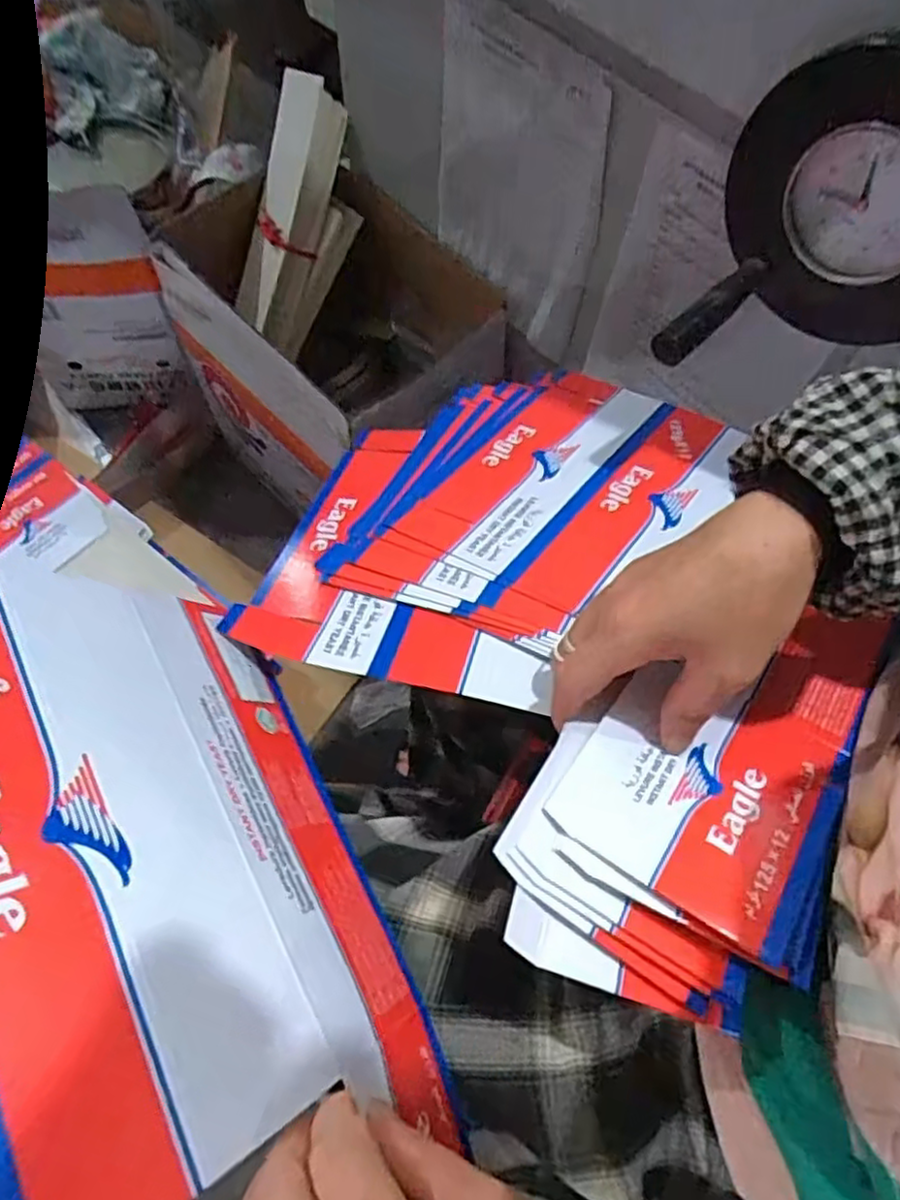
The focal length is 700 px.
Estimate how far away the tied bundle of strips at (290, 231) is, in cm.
85.7
